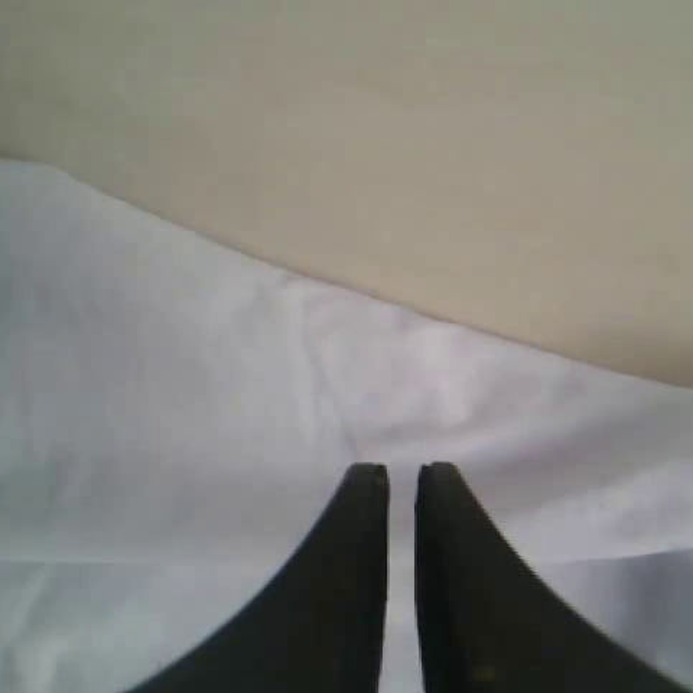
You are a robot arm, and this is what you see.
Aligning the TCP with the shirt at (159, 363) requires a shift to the left.
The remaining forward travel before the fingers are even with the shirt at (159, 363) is 12.6 centimeters.
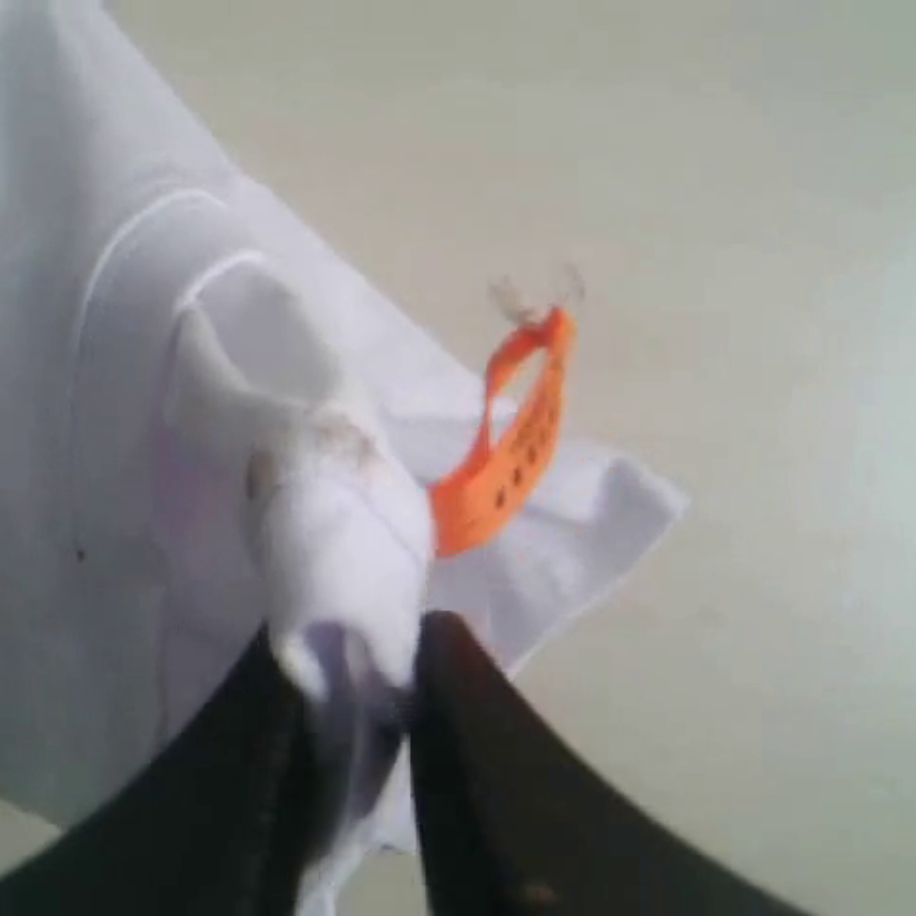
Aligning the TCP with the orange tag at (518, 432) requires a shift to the right.
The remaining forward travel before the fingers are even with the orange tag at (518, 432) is 20.5 centimeters.
